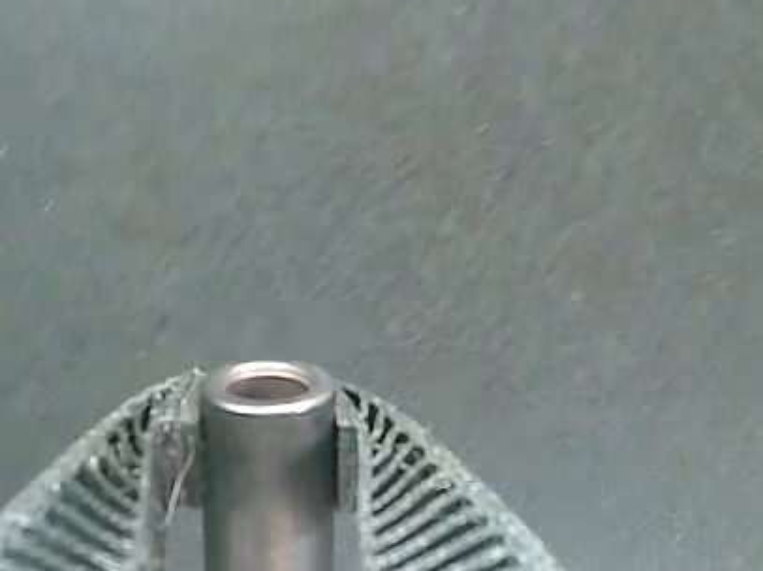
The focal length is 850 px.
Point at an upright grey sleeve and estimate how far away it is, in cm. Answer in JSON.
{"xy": [265, 517], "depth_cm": 12.0}
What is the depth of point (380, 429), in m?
0.119
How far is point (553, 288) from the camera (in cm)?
22.7
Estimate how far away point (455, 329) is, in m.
0.212
